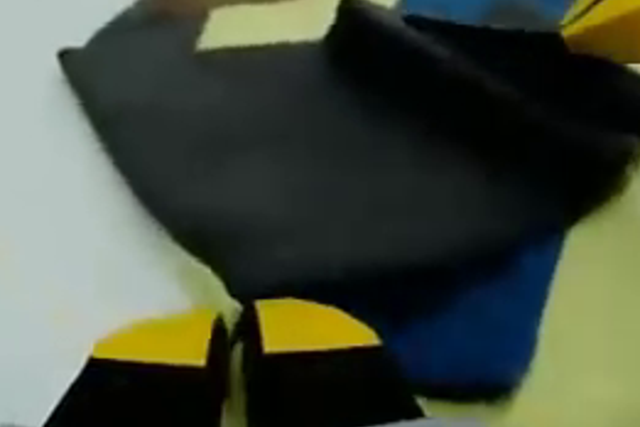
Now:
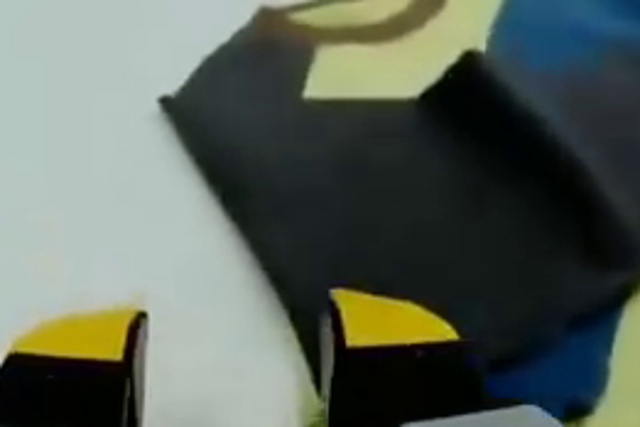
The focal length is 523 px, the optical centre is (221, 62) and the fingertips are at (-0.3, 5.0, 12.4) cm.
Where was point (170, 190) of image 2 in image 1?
[66, 145]
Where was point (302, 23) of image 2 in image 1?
out of view
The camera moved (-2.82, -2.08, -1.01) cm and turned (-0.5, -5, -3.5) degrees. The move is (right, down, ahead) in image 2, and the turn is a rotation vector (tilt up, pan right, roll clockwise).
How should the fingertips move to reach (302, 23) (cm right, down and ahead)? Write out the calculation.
Match in image 1: out of view, so can't triangulate
Estimated depth ~ 29.5 cm
Right of the camera = (x - centre x) * depth / focal length = (302 - 221) * 29.5 / 523 = 4.6 cm
Down from the camera = (y - centre y) * depth / focal length = (23 - 62) * 29.5 / 523 = -2.2 cm
Offset = (right, down, depth) - fingertips = (4.6, -2.2, 29.5) - (-0.3, 5.0, 12.4) = (4.9, -7.2, 17.1) cm
Between the fingers? no
